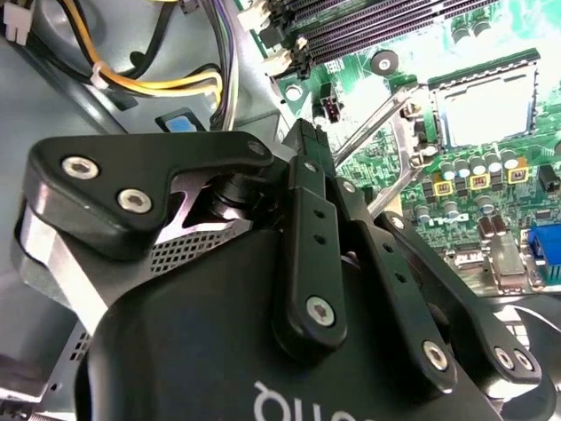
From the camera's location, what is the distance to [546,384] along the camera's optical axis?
0.168 meters

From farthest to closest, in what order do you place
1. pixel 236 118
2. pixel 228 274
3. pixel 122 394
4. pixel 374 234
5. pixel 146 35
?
pixel 236 118
pixel 146 35
pixel 374 234
pixel 228 274
pixel 122 394

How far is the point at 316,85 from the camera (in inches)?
6.63

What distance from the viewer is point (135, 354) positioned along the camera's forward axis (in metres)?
0.052

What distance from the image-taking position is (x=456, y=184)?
20.6 cm

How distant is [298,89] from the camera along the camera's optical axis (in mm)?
170

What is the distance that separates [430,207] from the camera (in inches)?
8.87

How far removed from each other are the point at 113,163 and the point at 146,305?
37mm

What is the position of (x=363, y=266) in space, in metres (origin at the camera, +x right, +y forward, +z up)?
(0.023, 0.098, -0.015)

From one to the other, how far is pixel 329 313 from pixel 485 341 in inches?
2.01

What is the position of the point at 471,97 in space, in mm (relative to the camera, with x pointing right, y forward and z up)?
(85, 156, 51)

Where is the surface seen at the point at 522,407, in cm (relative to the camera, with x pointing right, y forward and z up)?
(11.6, 16.8, -9.5)

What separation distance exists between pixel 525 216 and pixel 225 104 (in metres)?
0.196

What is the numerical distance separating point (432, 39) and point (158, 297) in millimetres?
147

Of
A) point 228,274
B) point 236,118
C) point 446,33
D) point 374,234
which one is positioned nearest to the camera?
point 228,274

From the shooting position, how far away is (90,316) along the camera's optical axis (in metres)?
0.070

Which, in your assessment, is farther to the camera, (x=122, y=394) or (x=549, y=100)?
(x=549, y=100)

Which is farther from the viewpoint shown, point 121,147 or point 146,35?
point 146,35

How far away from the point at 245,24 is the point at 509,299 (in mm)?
199

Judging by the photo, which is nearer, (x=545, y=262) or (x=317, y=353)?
(x=317, y=353)

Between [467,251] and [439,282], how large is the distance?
16.4cm

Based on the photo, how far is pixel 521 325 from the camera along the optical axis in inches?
7.65

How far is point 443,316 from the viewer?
104 millimetres
